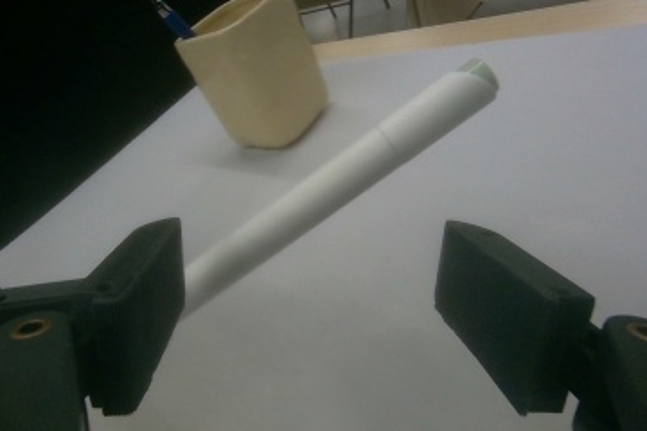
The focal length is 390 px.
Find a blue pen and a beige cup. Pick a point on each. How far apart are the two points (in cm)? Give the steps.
Blue pen: pixel (175, 22), depth ≈ 31.1 cm
Beige cup: pixel (250, 58), depth ≈ 29.1 cm
Offset in the image plane ≈ 7.2 cm
Depth offset = 31.1 − 29.1 = 2.0 cm
Distance = √(offset in the image plane² + depth offset²) = √(7.2² + 2.0²) = 7.5 cm
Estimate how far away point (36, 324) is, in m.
0.063
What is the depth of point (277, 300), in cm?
22.7
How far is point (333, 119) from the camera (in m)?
0.349
